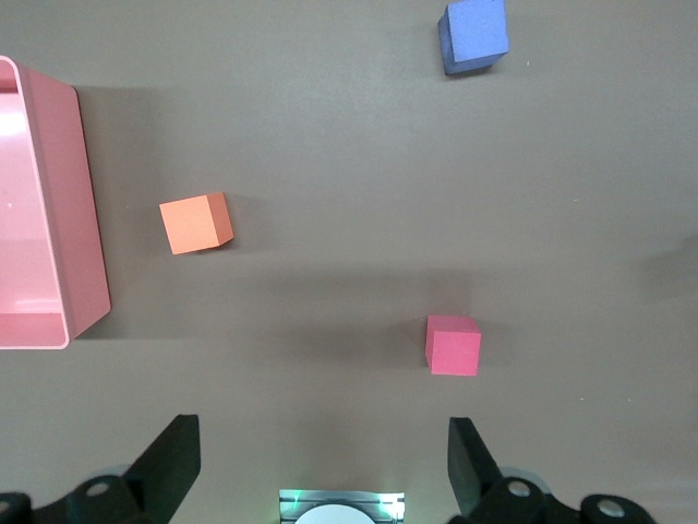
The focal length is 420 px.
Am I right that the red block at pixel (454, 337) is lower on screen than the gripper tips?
no
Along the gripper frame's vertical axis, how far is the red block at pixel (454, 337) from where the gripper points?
down 58 mm
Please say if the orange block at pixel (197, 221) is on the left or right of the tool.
left
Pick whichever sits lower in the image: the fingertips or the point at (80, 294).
the fingertips
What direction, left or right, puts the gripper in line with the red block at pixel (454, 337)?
right
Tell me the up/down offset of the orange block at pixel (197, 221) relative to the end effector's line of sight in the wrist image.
up 87 mm
